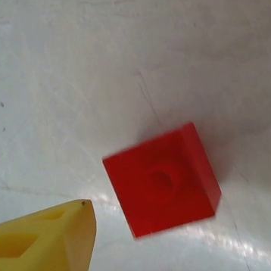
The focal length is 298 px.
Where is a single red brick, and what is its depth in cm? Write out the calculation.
Location: (163, 179)
Edge pixels: (147, 141), (182, 224)
Size in pixels = √((182 − 147)² + (224 − 141)²) = 90 px
Real size ≈ 3.1 cm
Distance from the camera = focal length × real size / size in pixels = 298 × 3.1 / 90 = 10.3 cm
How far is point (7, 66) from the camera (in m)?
0.142
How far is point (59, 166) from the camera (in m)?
0.140
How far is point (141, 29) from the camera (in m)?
0.122
